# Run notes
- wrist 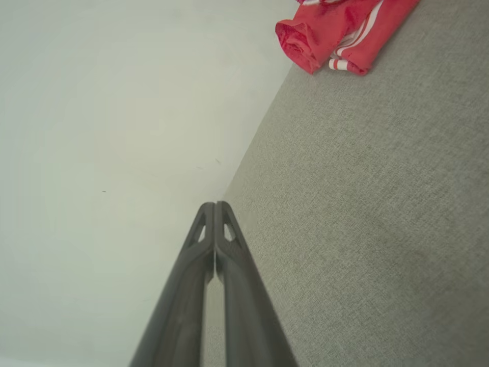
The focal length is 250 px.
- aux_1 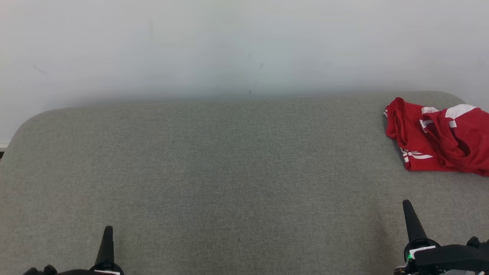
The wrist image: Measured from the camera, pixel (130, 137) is 572 mm away.
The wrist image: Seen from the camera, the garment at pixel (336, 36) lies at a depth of 262 mm.
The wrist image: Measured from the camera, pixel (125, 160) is 591 mm away.
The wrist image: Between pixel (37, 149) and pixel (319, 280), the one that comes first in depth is pixel (319, 280).
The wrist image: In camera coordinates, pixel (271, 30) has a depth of 530 mm.
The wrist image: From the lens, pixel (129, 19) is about 485 mm away.
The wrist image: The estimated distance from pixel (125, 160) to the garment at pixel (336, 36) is 512 mm.
